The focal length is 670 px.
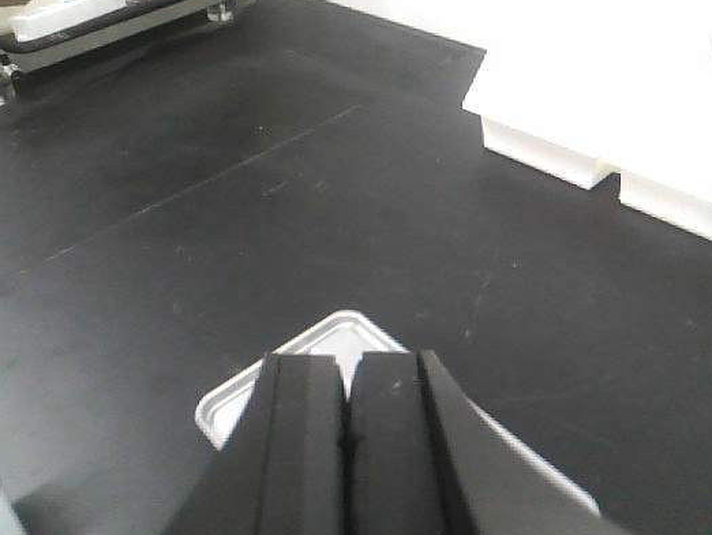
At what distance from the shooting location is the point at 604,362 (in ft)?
1.628

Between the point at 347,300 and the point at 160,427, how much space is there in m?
0.175

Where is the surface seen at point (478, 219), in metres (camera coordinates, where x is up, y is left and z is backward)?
(0.046, -0.115, -0.636)

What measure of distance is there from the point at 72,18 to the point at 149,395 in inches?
27.20

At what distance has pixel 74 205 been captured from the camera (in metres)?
0.704

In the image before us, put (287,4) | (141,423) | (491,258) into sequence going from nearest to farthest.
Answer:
1. (141,423)
2. (491,258)
3. (287,4)

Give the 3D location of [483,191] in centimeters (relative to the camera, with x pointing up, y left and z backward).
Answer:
(7.6, -12.7, -67.1)

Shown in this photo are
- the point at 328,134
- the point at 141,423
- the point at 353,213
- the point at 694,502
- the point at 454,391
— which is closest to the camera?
the point at 454,391

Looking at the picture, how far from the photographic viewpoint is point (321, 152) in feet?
2.479

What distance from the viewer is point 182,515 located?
0.251 ft

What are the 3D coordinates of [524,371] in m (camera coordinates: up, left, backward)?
(-0.075, -0.121, -0.492)

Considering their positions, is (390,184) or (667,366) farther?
(390,184)

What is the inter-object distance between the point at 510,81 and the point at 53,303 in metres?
0.499

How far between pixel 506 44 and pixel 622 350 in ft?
1.116

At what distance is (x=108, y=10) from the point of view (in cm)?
98.9

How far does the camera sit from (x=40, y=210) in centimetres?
70.2

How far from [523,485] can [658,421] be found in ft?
1.405

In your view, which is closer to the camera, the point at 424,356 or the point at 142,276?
the point at 424,356

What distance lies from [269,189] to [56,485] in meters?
0.354

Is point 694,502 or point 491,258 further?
point 491,258

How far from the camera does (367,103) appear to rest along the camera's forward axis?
2.768 ft

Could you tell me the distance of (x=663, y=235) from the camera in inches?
23.68

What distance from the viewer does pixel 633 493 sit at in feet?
1.387
